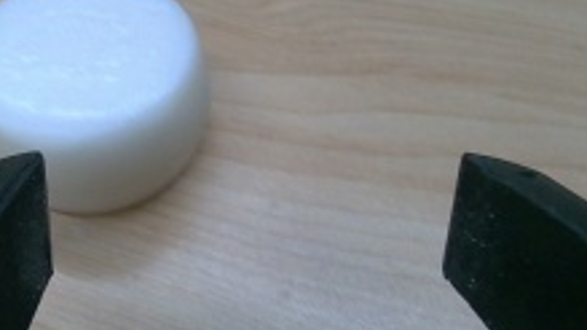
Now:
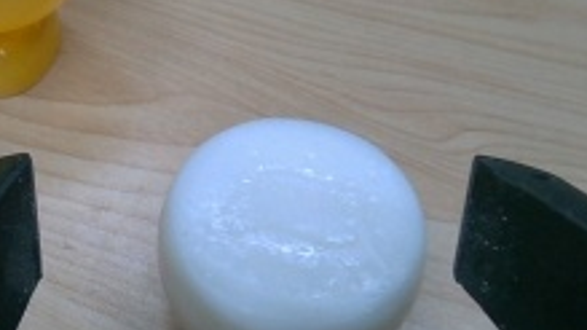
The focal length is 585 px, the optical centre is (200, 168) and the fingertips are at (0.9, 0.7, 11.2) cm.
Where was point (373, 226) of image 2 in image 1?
[146, 48]
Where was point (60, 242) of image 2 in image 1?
out of view
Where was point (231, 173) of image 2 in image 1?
[21, 20]
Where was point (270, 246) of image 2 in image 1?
[51, 75]
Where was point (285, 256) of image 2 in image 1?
[63, 80]
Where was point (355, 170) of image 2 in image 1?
[136, 7]
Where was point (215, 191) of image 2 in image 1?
[4, 36]
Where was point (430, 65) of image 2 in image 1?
out of view
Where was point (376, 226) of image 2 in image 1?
[149, 48]
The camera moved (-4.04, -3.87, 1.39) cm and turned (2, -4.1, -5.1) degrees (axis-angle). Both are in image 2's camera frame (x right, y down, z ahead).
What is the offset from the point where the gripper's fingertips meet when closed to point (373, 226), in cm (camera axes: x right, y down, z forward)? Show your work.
Match in image 1: (146, 48)
Lens distortion: small
Without the rotation = (146, 48) rotated by (-2, 4.1, 5.1) degrees = (198, 67)
Disparity in x = 198 − 373 = -175 px
Pixels from centre = 198 − 200 = -2 px
Depth = (focal length × move right − pixels from centre × move ahead) ÷ disparity = (585 × (-4.04) − (-2) × 1.39) ÷ (-175) = (-2363.4 − (-2.78)) ÷ (-175) = -2360.62 ÷ (-175) = 13.5 cm
Right of the camera = (x − centre x) × depth ÷ focal length = (373 − 200) × 13.5 ÷ 585 = 4.0 cm
Down from the camera = (y − centre y) × depth ÷ focal length = (226 − 168) × 13.5 ÷ 585 = 1.3 cm
Offset = (right, down, depth) − fingertips = (4.0, 1.3, 13.5) − (0.9, 0.7, 11.2) = (3.1, 0.6, 2.3) cm
Is that point where the fingertips would close? no
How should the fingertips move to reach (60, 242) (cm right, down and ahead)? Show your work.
Match in image 1: out of view, so can't triangulate
Depth ≈ 17.7 cm
Right of the camera = (x − centre x) × depth ÷ focal length = (60 − 200) × 17.7 ÷ 585 = -4.2 cm
Down from the camera = (y − centre y) × depth ÷ focal length = (242 − 168) × 17.7 ÷ 585 = 2.2 cm
Offset = (right, down, depth) − fingertips = (-4.2, 2.2, 17.7) − (0.9, 0.7, 11.2) = (-5.1, 1.5, 6.5) cm
Is that point where the fingertips would close? no
